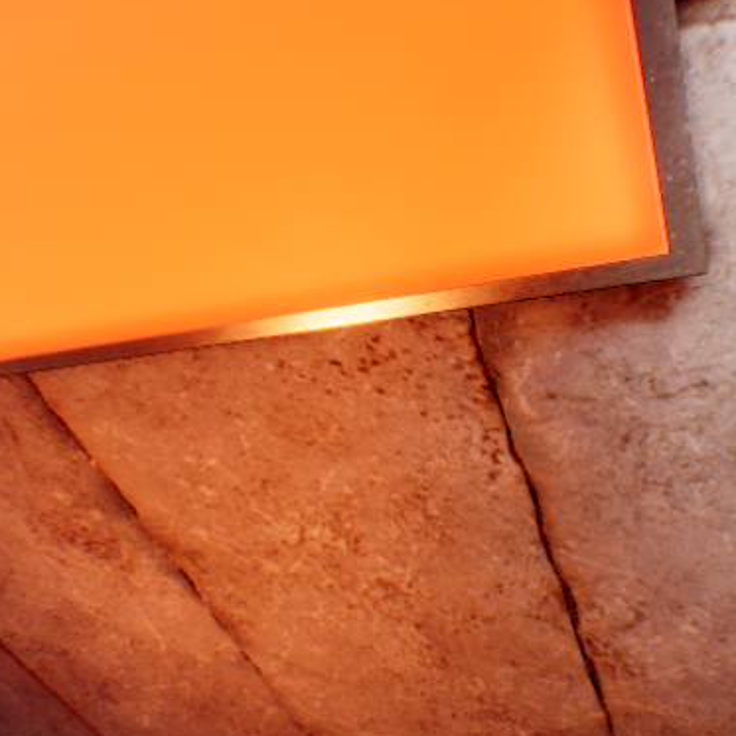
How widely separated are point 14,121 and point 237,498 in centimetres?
186

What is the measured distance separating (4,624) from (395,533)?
3264 millimetres

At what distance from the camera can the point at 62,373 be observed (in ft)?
9.37

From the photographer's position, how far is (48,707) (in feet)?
18.6

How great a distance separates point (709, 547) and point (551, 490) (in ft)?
2.12

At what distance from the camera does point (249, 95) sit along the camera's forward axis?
162cm

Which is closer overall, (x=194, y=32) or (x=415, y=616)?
(x=194, y=32)

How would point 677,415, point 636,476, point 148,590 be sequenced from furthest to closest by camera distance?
point 148,590 > point 636,476 > point 677,415

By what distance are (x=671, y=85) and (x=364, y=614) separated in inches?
116

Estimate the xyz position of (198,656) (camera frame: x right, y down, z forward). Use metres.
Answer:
(-1.00, 1.71, 4.32)

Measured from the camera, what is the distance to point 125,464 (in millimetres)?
3191

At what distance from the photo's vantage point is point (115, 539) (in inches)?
145

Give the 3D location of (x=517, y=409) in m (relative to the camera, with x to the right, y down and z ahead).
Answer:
(0.55, 0.14, 2.27)

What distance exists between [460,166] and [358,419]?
1242 millimetres

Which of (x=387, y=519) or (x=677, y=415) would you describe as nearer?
(x=677, y=415)

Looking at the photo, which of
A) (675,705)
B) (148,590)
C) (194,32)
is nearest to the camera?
(194,32)

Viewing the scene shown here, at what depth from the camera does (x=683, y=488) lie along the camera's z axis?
89.8 inches

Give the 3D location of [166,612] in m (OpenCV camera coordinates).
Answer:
(-1.12, 1.36, 4.05)

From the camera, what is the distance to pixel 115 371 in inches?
108

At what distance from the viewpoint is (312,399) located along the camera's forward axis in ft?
8.36

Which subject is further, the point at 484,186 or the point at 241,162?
the point at 241,162

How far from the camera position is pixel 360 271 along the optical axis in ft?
6.19

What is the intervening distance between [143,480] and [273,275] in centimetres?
166
